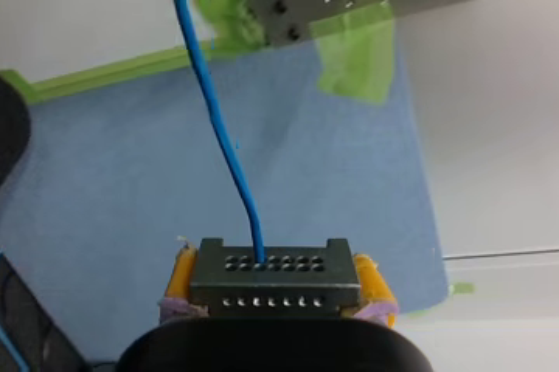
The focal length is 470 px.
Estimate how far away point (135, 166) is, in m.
0.658
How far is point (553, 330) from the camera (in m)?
0.894
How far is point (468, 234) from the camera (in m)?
0.765
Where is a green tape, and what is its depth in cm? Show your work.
Location: (353, 34)
Edges: (320, 53), (393, 53)
Size in pixels = 393 - 320 = 73 px
Physical size ≈ 6.9 cm
Distance from the camera = focal length * physical size / size in pixels = 470 * 6.9 / 73 = 44.4 cm
